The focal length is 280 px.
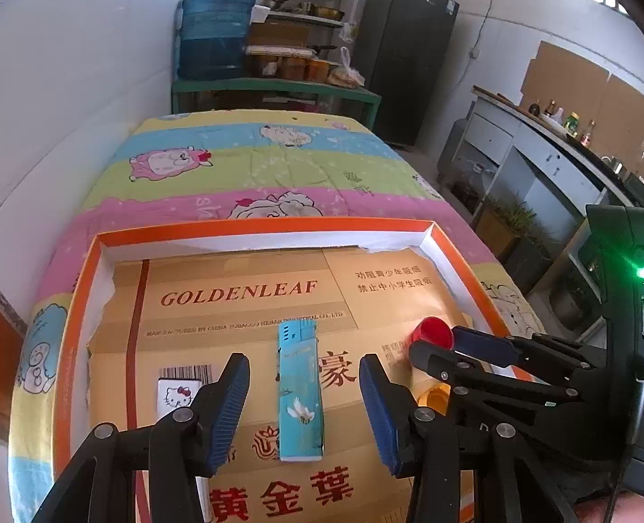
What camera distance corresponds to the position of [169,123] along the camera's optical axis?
0.446 m

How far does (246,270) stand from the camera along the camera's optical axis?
0.681ft

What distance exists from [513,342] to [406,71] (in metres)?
2.250

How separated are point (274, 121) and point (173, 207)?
340 mm

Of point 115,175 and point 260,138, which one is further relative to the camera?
point 260,138

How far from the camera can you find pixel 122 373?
0.410ft

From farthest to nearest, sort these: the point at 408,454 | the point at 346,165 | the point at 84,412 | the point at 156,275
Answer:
1. the point at 346,165
2. the point at 156,275
3. the point at 84,412
4. the point at 408,454

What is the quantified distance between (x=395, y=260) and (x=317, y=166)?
0.192 metres

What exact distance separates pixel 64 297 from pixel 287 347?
18.5 centimetres

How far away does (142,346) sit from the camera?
14.2 centimetres

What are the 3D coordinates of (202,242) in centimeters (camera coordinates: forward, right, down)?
(20.2, -9.1, -1.6)

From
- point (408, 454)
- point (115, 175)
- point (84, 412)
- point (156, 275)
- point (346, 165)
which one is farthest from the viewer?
point (346, 165)

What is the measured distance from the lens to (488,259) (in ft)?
1.013

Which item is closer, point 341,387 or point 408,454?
point 408,454

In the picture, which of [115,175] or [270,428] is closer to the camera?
[270,428]

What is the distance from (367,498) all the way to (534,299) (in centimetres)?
130.0

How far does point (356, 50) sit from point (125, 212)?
2.258 m

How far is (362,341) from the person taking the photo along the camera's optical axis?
180 mm

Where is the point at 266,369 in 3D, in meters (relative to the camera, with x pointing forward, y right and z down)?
(0.153, -0.032, 0.062)

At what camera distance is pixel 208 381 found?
0.452 feet

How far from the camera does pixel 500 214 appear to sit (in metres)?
1.168

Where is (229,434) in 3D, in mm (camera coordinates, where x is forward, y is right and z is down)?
(77, -30, 57)

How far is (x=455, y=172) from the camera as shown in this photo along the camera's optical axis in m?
1.473
